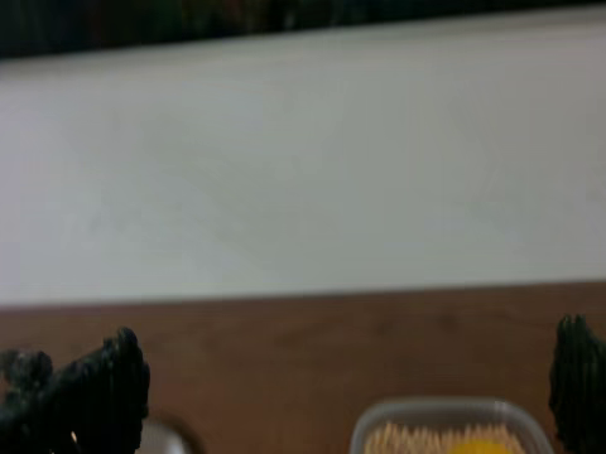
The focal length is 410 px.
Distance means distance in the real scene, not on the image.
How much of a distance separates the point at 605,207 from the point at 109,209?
72.5 cm

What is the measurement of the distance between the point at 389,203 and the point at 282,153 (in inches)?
6.60

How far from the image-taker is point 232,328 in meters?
0.620

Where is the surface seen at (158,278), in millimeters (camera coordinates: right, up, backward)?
(-228, -81, -675)

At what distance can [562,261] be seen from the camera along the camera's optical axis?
1.957 ft

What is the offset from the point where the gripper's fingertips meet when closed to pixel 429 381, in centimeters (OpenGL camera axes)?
(14.1, -14.8, -37.6)

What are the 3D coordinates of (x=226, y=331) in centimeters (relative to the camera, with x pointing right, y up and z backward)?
(-11.1, -15.3, -61.6)

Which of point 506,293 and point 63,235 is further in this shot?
point 63,235

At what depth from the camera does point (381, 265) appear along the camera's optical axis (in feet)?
2.062

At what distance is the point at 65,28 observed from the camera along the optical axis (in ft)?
1.761

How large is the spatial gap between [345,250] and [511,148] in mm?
277

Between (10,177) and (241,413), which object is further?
(10,177)

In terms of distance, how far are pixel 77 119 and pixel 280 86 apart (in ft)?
0.919

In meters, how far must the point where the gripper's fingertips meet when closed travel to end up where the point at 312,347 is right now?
0.479

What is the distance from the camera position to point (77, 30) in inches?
21.11

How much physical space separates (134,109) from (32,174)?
0.192 metres

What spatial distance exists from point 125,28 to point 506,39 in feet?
1.555

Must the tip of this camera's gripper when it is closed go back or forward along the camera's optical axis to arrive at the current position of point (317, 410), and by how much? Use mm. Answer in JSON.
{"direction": "forward", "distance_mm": 367}

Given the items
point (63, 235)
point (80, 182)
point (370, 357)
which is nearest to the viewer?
point (370, 357)

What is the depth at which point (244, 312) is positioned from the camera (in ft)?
2.137

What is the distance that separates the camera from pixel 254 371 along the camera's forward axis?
0.532 metres

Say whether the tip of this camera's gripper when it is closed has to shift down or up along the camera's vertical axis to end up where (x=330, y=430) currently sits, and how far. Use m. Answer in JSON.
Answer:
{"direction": "down", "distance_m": 0.183}

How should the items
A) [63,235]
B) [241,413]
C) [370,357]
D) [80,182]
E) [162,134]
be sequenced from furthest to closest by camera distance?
1. [63,235]
2. [80,182]
3. [162,134]
4. [370,357]
5. [241,413]

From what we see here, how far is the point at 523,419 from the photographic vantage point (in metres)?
0.338

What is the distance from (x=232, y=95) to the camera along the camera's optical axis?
1.775ft

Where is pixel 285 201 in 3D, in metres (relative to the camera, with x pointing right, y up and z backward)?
(-0.023, 0.037, -0.596)

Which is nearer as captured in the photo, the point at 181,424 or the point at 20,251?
the point at 181,424
